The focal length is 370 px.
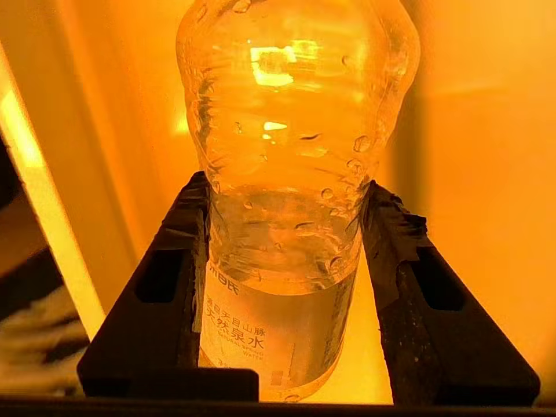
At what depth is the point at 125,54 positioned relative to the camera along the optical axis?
25.8cm

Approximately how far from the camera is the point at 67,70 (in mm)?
221

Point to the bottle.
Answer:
[284,174]

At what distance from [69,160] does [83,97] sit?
0.048 metres

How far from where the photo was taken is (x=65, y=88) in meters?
0.217

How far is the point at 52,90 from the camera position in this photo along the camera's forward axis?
0.680 ft

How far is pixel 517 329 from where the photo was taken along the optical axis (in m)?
0.221

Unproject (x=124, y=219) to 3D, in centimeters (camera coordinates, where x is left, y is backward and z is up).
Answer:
(11.2, -26.2, -0.8)

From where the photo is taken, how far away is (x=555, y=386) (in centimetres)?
23.6

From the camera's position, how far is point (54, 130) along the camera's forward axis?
0.205m

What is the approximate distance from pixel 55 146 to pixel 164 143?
9.1 centimetres

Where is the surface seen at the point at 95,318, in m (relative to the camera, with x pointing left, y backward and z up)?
(0.116, -0.226, -0.070)

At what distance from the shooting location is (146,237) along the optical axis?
0.945 ft

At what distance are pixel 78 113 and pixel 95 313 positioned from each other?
12.7 centimetres

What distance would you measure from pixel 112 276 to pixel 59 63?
13.8 centimetres
